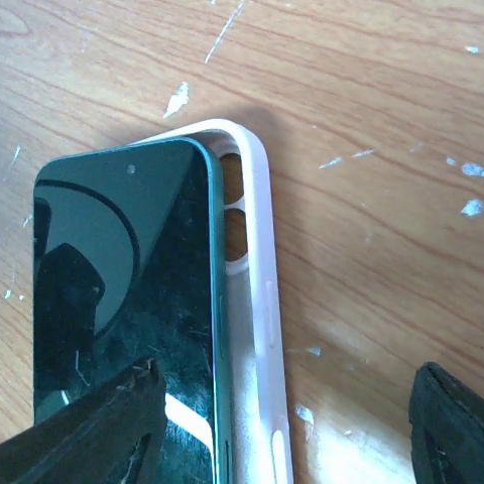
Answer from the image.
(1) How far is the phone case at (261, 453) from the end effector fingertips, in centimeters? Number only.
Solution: 3.2
